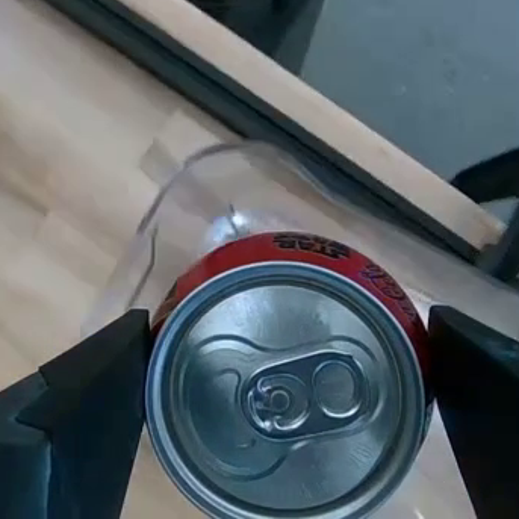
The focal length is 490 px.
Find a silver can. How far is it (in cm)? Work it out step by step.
Position in the image: (288, 403)
Endpoints: (147, 388), (424, 388)
Span in the image = 424 - 147 = 277 px
Real span ≈ 5.2 cm
Distance = focal length · real span / span in the image = 490 · 5.2 / 277 = 9.2 cm
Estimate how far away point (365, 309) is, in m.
0.092
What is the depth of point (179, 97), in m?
0.281
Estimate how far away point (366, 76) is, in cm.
110.1
